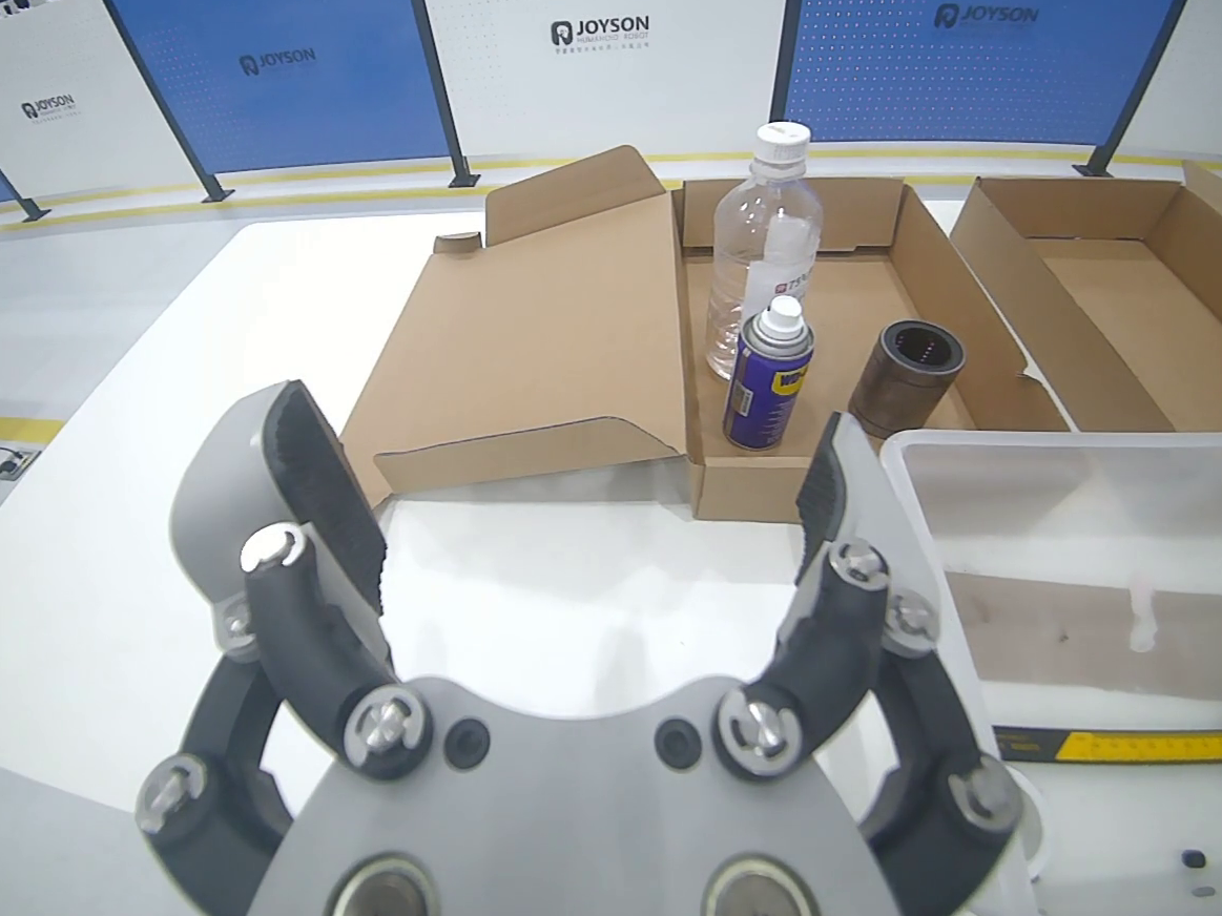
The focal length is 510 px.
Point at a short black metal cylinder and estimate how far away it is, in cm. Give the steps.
Pixel: (902, 365)
Opposite edges: (870, 357), (938, 402)
Apparent size = √((938 - 870)² + (402 - 357)²) = 82 px
True size ≈ 4.9 cm
Distance = focal length · true size / apparent size = 510 · 4.9 / 82 = 30.5 cm
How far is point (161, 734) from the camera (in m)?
0.27
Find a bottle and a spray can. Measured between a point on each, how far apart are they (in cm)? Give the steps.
Bottle: pixel (766, 226), depth ≈ 30.0 cm
Spray can: pixel (775, 345), depth ≈ 28.9 cm
Difference across the image ≈ 7.2 cm
Depth difference = 30.0 - 28.9 = 1.1 cm
Total distance = √(difference across the image² + depth difference²) = √(7.2² + 1.1²) = 7.3 cm
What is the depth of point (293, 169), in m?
2.71
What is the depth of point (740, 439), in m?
0.35
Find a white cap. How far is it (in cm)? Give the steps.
Pixel: (780, 145)
Opposite edges: (778, 174), (785, 121)
Apparent size = √((785 - 778)² + (174 - 121)²) = 53 px
True size ≈ 3.1 cm
Distance = focal length · true size / apparent size = 510 · 3.1 / 53 = 29.8 cm
